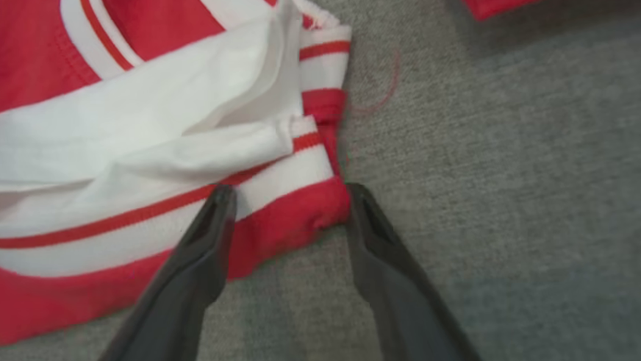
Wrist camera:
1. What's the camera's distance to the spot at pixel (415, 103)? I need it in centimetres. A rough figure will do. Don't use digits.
Ten centimetres
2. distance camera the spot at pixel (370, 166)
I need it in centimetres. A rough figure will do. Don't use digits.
Ten centimetres
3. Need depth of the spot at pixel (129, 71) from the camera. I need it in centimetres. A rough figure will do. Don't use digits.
Twelve centimetres
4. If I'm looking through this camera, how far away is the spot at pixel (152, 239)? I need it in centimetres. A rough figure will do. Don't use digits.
Eleven centimetres
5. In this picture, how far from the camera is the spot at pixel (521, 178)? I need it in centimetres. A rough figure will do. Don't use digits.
Ten centimetres
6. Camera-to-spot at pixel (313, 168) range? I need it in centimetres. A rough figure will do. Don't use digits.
Ten centimetres
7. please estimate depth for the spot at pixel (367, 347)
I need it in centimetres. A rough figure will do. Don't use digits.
Ten centimetres
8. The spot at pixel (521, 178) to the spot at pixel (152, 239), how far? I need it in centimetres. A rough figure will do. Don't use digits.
Ten centimetres
